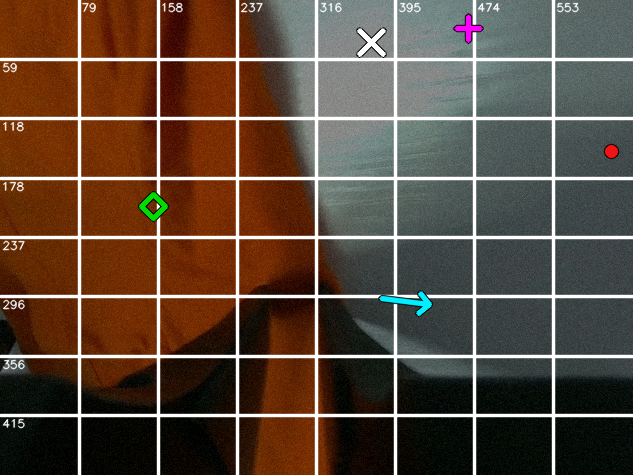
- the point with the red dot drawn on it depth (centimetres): 9.5
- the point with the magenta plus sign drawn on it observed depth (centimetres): 10.0
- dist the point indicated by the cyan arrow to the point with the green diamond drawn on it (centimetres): 9.8
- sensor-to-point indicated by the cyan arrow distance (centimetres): 13.0
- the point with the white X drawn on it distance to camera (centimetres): 11.1
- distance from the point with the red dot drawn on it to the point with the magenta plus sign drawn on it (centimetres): 4.0
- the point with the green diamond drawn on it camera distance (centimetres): 15.9
